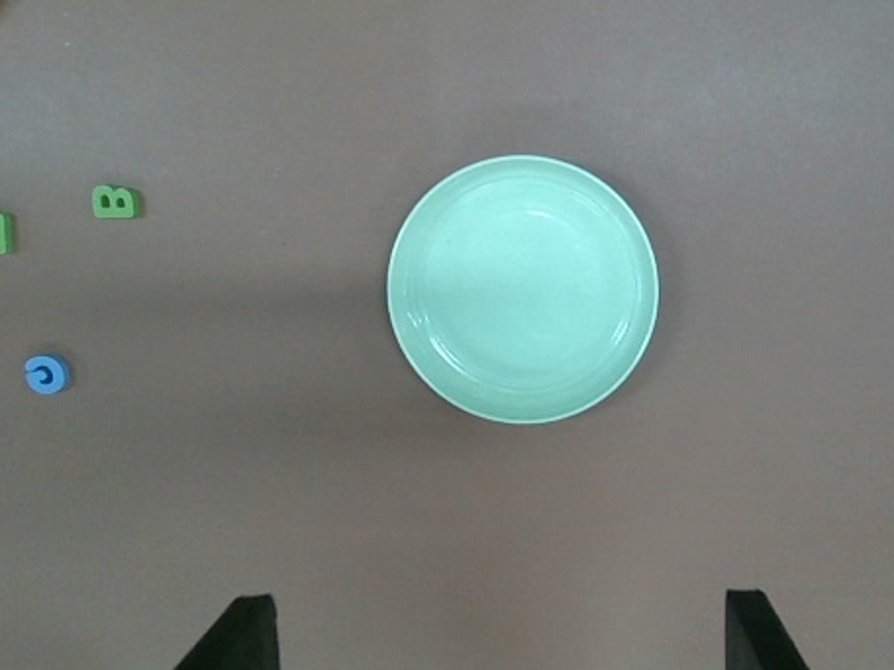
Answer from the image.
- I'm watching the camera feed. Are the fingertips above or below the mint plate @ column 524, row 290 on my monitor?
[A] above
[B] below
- [B] below
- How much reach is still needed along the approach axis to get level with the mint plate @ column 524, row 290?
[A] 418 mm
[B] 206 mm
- [A] 418 mm
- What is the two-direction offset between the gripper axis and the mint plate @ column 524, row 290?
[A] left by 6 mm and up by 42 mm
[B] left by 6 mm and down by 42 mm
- [A] left by 6 mm and up by 42 mm
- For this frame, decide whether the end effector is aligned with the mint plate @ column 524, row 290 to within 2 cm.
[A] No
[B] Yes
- [A] No
